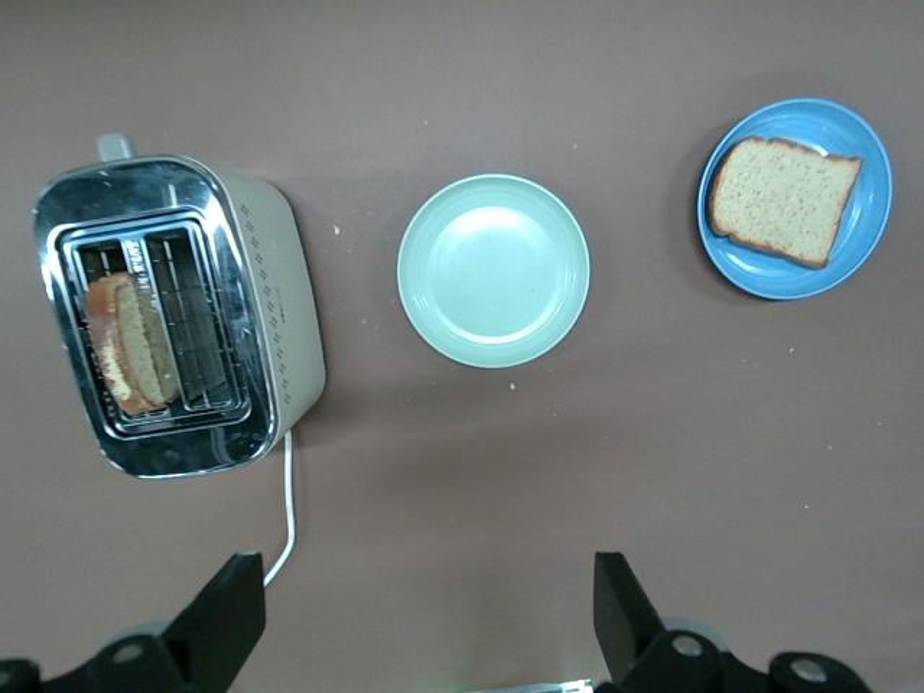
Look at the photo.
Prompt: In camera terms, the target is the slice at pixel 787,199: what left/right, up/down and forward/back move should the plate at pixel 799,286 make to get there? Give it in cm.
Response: 2.6 to the left / 8.5 up / 2.5 back

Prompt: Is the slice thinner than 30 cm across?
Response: Yes

